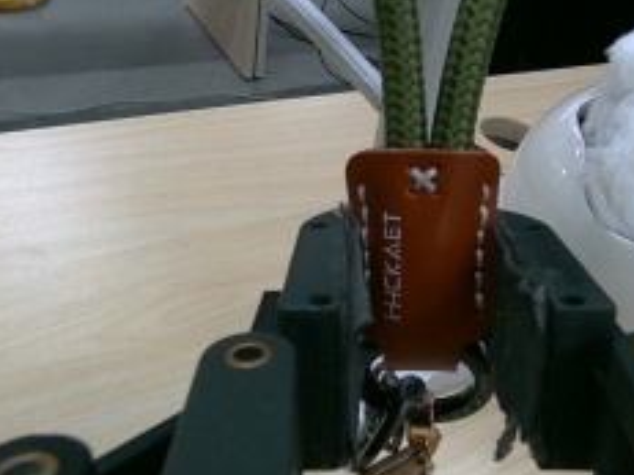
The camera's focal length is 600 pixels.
(1) How far is the spot at (x=322, y=163) to the spot at (x=495, y=374)? Answer in cm. Digits only.
Solution: 29.0
(2) Report the depth value at the spot at (x=487, y=465). Answer in cm. Digits only.
Solution: 23.7
(3) For the spot at (x=50, y=78) and the spot at (x=531, y=119), which is farther from the camera?
Solution: spot at (x=50, y=78)
(4) Need depth of the spot at (x=338, y=448) from the camera. Answer in cm. Digits only.
Solution: 8.1
(5) What is the true 3D distance from the spot at (x=286, y=426) to the spot at (x=531, y=119)? Answer in cm. Digits only.
Solution: 44.9
(6) What's the camera depth reading for the spot at (x=322, y=163)? Answer in cm. Digits only.
Solution: 37.6
(7) Range to the spot at (x=495, y=374)? Answer in cm. Digits only.
Solution: 9.6
(8) Give me the range from the camera to the spot at (x=286, y=426). Answer in cm. Digits only.
Solution: 6.0
